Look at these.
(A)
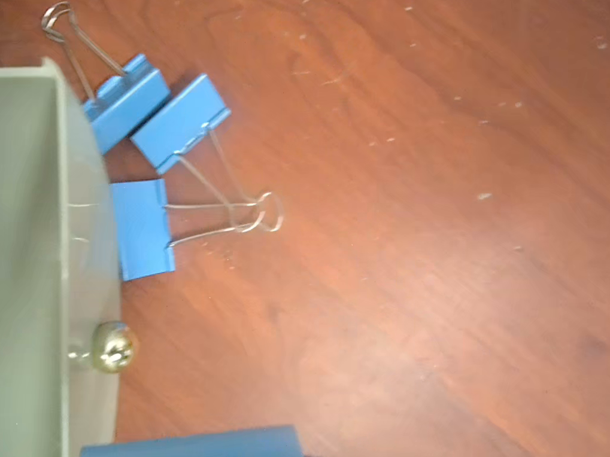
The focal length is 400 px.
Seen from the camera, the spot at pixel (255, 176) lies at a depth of 23.8cm.
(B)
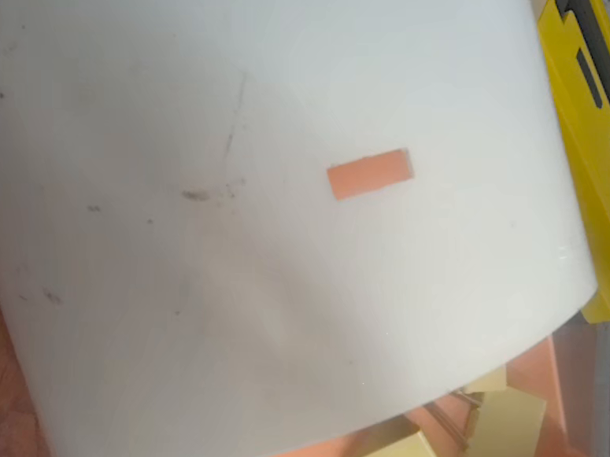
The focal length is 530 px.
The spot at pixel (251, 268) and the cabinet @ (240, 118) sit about 3.4cm from each other.
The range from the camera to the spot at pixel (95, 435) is 15.4cm.
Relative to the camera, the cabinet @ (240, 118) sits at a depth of 13.4cm.
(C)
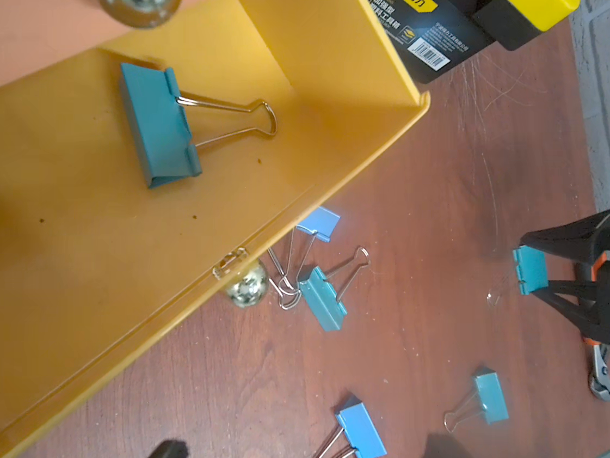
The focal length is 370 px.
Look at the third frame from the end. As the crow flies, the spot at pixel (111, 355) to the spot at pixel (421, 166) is 19.1cm.
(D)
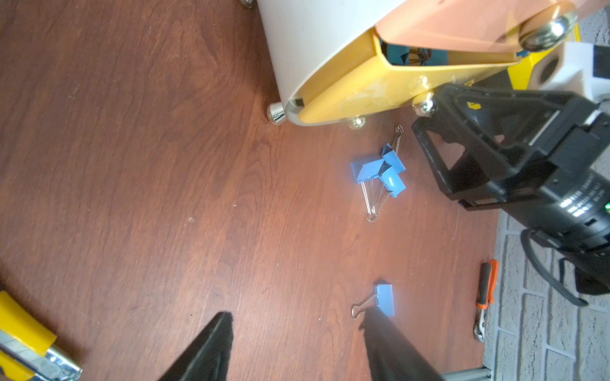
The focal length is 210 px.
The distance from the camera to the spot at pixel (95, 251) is 17.7cm.
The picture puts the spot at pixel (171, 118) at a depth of 20.7cm.
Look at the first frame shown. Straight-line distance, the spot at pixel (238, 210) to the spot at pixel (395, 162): 9.2cm.
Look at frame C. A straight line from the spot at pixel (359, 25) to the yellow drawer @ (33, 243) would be 17.3cm long.
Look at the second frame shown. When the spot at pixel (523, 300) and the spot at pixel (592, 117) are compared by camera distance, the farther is the spot at pixel (592, 117).
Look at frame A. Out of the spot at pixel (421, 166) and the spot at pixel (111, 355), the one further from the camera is the spot at pixel (421, 166).
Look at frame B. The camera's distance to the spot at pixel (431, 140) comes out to 14.5cm.
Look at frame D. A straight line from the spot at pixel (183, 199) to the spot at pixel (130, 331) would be 11.7cm long.
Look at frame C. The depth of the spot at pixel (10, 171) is 16.1cm.
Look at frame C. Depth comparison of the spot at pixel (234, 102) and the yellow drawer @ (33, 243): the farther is the spot at pixel (234, 102).
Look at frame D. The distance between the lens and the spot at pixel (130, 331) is 18.8cm.
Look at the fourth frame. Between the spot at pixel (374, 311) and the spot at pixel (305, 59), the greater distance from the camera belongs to the spot at pixel (305, 59).
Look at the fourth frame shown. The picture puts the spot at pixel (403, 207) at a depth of 40.0cm.
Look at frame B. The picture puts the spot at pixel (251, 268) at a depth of 13.2cm.
